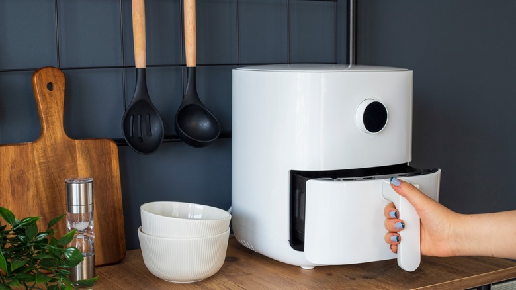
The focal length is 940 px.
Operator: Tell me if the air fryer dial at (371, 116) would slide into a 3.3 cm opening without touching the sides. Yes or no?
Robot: No.
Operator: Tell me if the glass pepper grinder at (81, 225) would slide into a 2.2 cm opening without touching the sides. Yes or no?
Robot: No.
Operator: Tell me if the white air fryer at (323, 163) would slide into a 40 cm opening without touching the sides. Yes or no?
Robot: Yes.
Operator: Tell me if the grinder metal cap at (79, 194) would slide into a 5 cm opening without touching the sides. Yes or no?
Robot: Yes.
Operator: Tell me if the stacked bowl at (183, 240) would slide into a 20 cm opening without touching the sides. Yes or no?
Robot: Yes.
